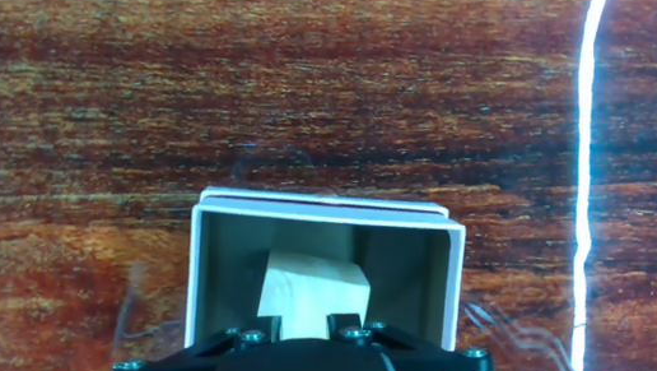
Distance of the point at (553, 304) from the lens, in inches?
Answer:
16.0
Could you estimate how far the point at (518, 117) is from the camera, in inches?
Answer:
15.4
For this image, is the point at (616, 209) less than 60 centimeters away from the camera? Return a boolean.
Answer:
True
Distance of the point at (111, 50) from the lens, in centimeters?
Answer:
36.1
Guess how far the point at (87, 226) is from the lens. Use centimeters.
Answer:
37.1
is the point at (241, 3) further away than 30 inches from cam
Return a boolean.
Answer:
False
